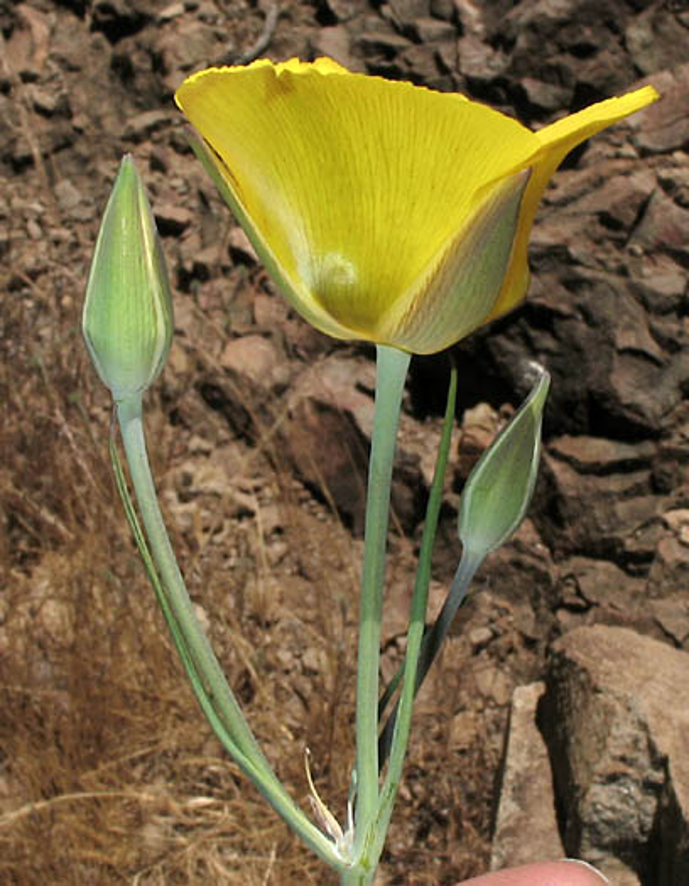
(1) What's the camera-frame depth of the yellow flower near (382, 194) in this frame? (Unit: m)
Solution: 0.214 m
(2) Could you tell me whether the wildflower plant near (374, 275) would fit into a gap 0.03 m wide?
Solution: no
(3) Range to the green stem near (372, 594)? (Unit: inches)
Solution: 8.9 in
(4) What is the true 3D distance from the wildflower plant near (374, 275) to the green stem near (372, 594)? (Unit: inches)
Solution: 1.8 in
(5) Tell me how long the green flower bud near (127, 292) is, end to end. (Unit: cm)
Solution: 3.6 cm
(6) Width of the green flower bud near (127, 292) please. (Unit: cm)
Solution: 1.2 cm
